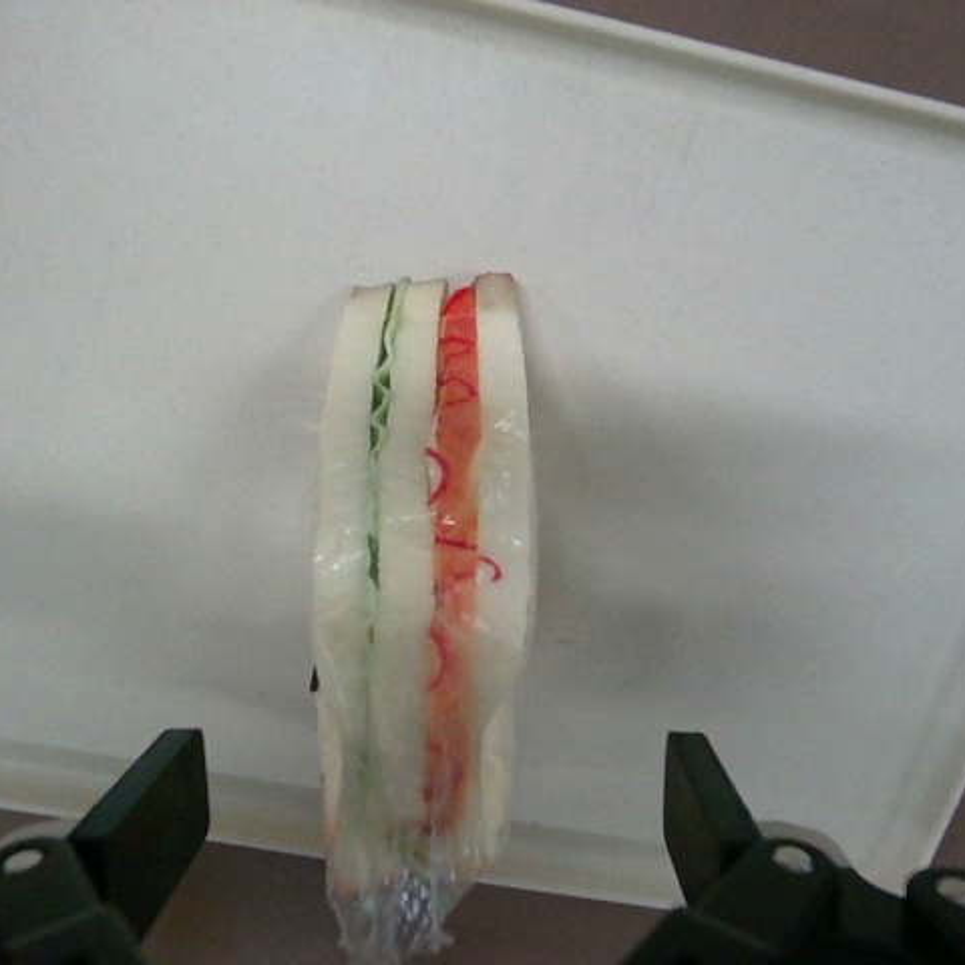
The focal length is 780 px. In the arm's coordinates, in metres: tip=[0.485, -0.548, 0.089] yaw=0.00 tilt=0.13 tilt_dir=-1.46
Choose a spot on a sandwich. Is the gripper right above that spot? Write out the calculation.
Sandwich: pixel (423, 694)
Going straight down, the gripper lands at: (442, 742)
Gap right in the picture ≈ -0.004 m
Gap up in the picture ≈ 0.011 m
Picture right, in the arm's axes = (cos(yaw), sin(yaw)) = (cos(0.00), sin(0.00)) = (1.000, 0.000)
Picture up, in the arm's axes = (-sin(yaw), cos(yaw)) = (0.000, 1.000)
Move = gap right · picture right + gap up · picture up = -0.004 · (1.000, 0.000) + 0.011 · (0.000, 1.000) = (-0.004, 0.011) m
Goal = tip + move = (0.485, -0.548) + (-0.004, 0.011) = (0.481, -0.537) m
Length of the move = √((-0.004)² + 0.011²) = 0.012 m
Lined up (within 0.02 m)? 0.012 < 0.02, so yes
